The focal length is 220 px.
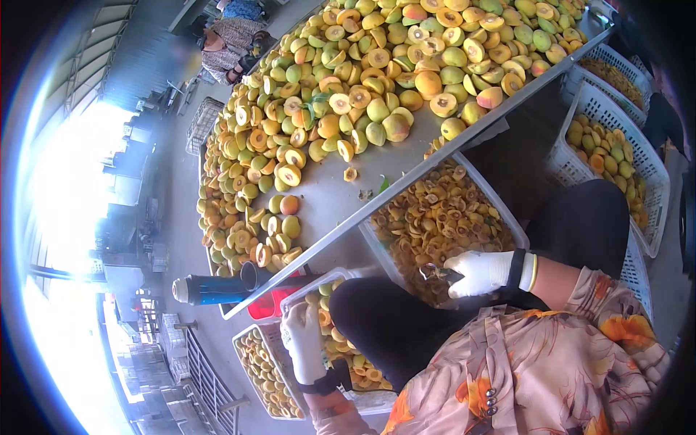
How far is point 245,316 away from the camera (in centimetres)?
137.8

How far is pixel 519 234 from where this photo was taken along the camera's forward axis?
0.43 meters

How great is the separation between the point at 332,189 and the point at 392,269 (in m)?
0.27

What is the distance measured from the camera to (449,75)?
389 millimetres

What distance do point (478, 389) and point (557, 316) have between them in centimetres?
13.6

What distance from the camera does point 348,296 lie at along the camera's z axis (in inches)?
18.04

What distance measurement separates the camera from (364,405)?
25.24 inches

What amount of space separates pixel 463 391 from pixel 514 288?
175mm

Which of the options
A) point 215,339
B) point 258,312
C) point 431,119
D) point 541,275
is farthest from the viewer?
point 215,339

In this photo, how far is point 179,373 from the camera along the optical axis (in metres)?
1.98

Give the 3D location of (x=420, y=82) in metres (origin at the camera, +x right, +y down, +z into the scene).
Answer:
(0.137, -0.314, 0.406)

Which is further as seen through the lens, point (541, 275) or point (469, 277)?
point (469, 277)

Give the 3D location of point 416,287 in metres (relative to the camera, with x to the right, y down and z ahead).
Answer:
(0.164, 0.178, 0.597)

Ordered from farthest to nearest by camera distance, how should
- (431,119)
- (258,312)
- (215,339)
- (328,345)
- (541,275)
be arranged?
(215,339), (258,312), (328,345), (431,119), (541,275)

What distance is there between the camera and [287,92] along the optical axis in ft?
1.85

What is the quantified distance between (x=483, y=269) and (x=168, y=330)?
3.76 m

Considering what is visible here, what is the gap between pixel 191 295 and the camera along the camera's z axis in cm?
50.7

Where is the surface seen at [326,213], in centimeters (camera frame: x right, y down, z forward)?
(-8.4, -3.0, 57.8)

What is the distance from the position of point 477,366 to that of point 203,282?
705 millimetres

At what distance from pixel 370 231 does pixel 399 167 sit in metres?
0.26

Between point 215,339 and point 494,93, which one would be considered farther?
point 215,339

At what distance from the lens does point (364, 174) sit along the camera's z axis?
21.11 inches

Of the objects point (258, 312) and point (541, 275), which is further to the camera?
point (258, 312)
